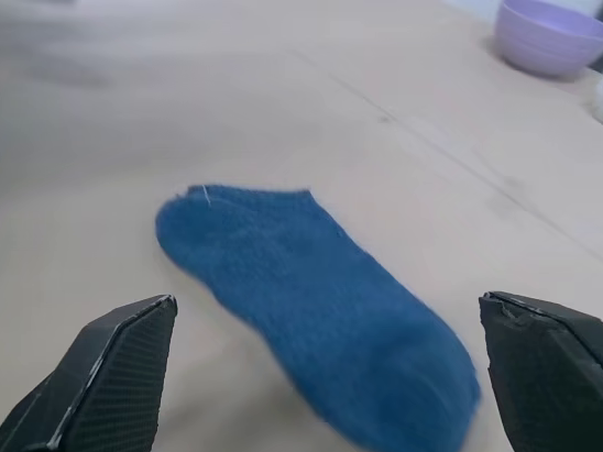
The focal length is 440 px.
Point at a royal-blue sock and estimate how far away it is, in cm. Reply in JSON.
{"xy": [372, 357], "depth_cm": 17.3}
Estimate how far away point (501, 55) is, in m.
0.495
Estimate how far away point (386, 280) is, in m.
0.209
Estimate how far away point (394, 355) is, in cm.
17.5
